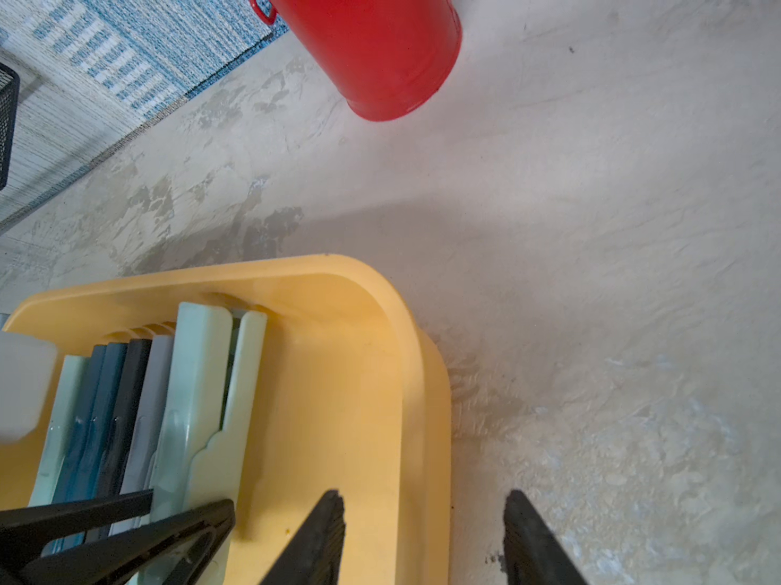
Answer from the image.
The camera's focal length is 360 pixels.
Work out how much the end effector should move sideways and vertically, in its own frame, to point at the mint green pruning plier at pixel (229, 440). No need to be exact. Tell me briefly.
The gripper should go 11cm to the left and 6cm down.

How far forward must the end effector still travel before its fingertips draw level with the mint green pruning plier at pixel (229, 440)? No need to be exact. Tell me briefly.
The mint green pruning plier at pixel (229, 440): 8cm.

